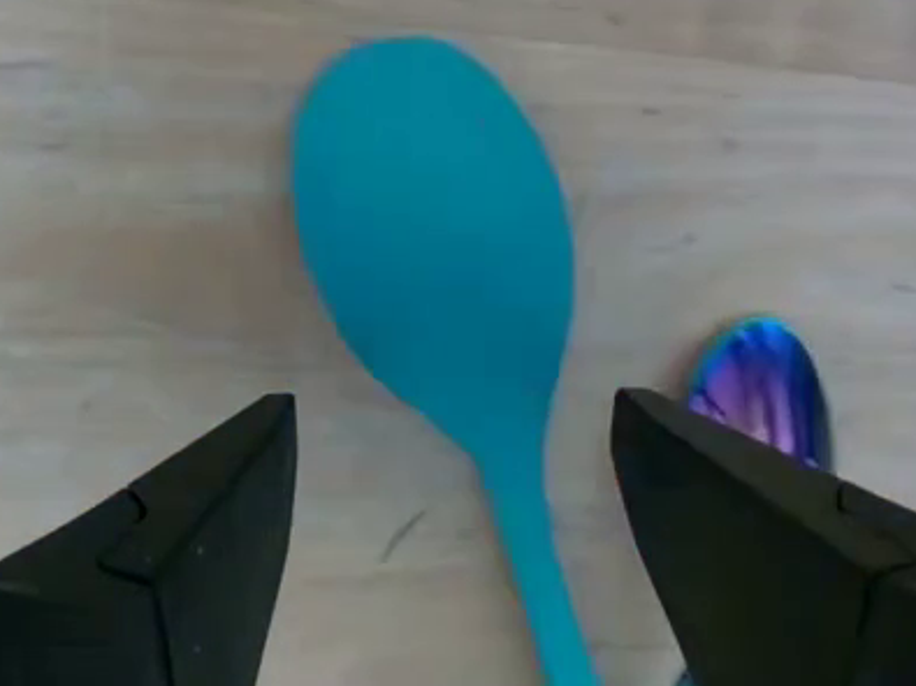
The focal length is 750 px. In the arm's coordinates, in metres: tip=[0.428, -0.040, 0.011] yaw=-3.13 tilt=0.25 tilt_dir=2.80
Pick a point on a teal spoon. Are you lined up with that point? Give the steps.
Teal spoon: pixel (437, 276)
Going straight down, the gripper lands at: (431, 383)
Error right in the image ≈ 0.000 m
Error up in the image ≈ 0.018 m
Image right, in the arm's axes = (cos(yaw), sin(yaw)) = (cos(-3.13), sin(-3.13)) = (-1.000, -0.012)
Image up, in the arm's axes = (-sin(yaw), cos(yaw)) = (0.012, -1.000)
Move = error right × image right + error up × image up = 0.000 × (-1.000, -0.012) + 0.018 × (0.012, -1.000) = (0.000, -0.018) m
New position = tip + move = (0.428, -0.040) + (0.000, -0.018) = (0.428, -0.058) m
Length of the move = √(0.000² + (-0.018)²) = 0.018 m
Lined up (within 0.02 m)? 0.018 < 0.02, so yes
